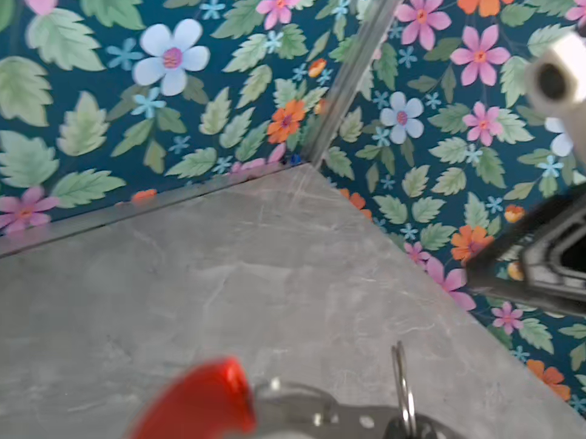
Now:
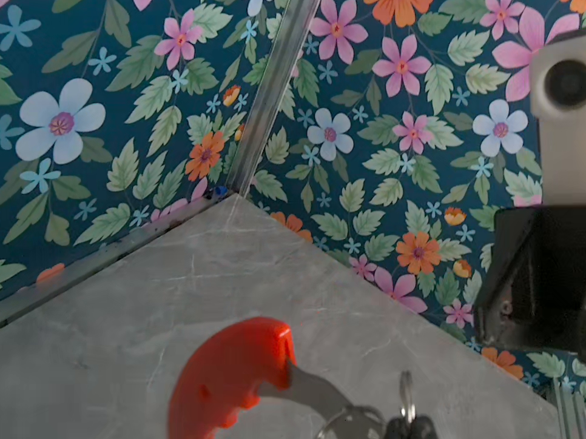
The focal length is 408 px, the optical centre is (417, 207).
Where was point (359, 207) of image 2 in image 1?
[420, 193]
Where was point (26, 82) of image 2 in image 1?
[150, 13]
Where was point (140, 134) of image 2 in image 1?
[234, 85]
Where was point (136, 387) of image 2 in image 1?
[196, 304]
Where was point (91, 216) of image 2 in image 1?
[183, 151]
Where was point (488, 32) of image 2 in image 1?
[573, 26]
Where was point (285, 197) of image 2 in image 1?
[352, 175]
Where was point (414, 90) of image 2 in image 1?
[489, 81]
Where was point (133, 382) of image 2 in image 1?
[194, 299]
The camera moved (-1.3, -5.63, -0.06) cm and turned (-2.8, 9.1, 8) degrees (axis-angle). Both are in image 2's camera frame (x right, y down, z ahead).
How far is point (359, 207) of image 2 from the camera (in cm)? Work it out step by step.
In image 1: (420, 193)
Lens distortion: small
With the camera's turn undone = (420, 193) rotated by (2.8, -9.1, -8) degrees = (351, 177)
Disparity in y = 177 − 207 = -30 px
Pixels from centre = 177 − 207 = -30 px
Depth = (focal length × move down − pixels from centre × move ahead) ÷ disparity = (408 × (-5.63) − (-30) × (-0.06)) ÷ (-30) = (-2297.04 − 1.8) ÷ (-30) = -2298.84 ÷ (-30) = 76.6 cm
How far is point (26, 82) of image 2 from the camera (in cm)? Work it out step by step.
In image 1: (150, 13)
Lens distortion: small, but non-square pixels can throw off triangulation
Estimated depth ≈ 34.7 cm
